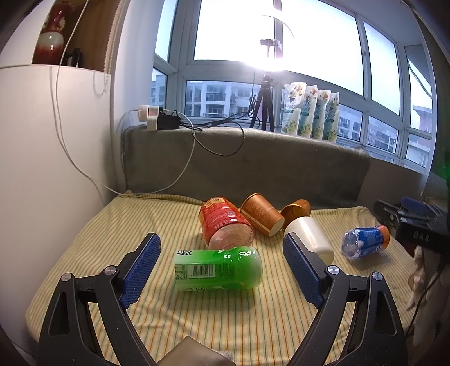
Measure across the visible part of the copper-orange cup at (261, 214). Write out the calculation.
Physical size ≈ 9.8 cm
Opposite edges: (246, 199), (278, 231)
Size in pixels = √((278 − 246)² + (231 − 199)²) = 45 px
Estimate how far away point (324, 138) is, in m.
0.617
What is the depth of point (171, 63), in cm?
93.2
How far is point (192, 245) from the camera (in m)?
0.316
